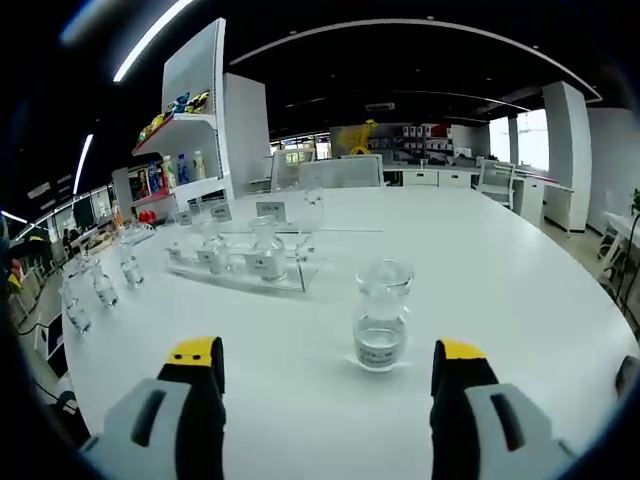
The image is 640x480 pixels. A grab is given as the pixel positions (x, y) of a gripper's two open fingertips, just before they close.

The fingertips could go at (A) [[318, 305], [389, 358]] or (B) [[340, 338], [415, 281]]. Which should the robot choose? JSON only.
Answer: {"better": "B", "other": "slips"}

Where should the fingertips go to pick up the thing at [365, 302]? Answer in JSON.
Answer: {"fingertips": [[354, 288], [421, 332]]}

